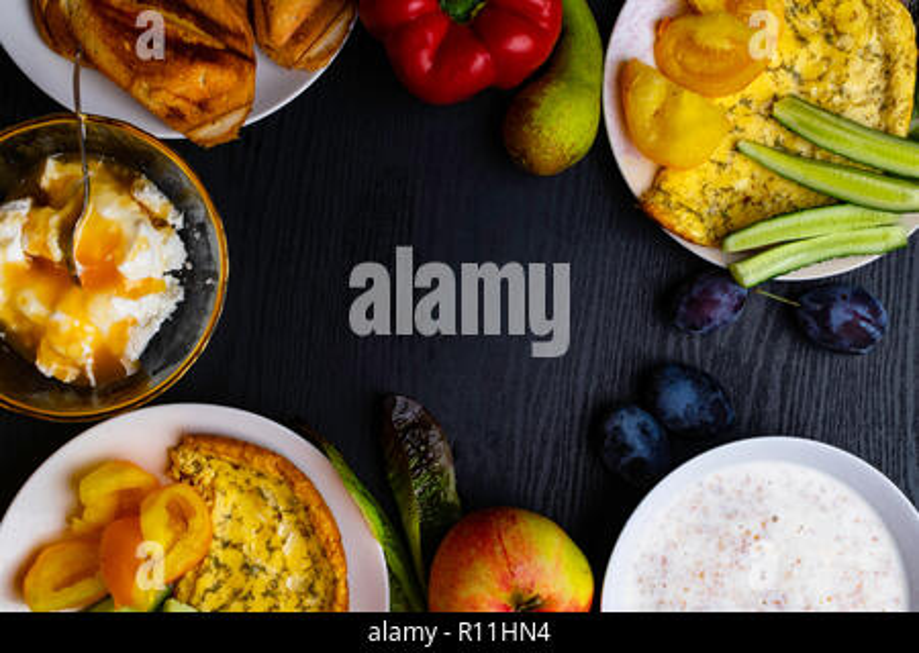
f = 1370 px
- estimated 3D distance, the yogurt with granola at (x=768, y=547) to the yellow tomato slice at (x=709, y=54): 24.3 cm
- measured distance the red apple at (x=509, y=566) to the spot at (x=239, y=537): 13.0 cm
- Distance (the spot at (x=184, y=305), the spot at (x=411, y=486)): 13.7 cm
- the red apple at (x=509, y=566) depth (from camera): 62.4 cm
